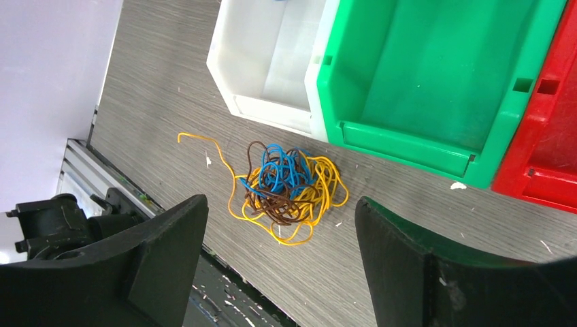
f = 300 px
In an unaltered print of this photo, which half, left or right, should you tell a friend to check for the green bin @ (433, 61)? right
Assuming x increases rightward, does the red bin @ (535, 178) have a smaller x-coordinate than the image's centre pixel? no
